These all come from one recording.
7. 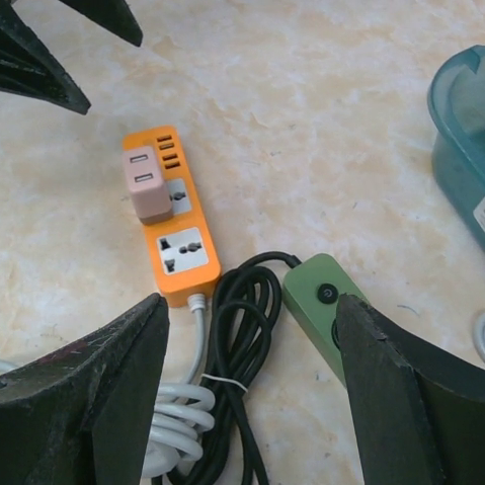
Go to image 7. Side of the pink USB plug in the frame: left.
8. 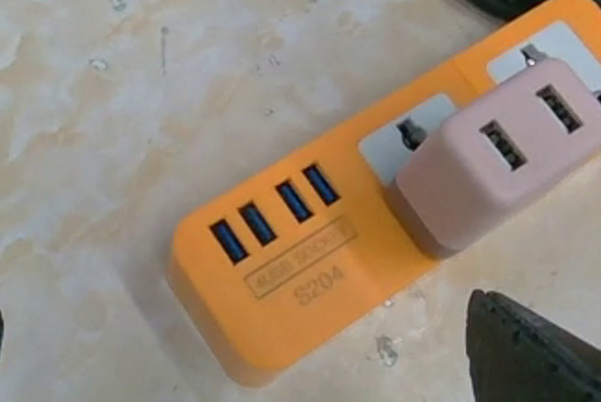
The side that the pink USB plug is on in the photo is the right.
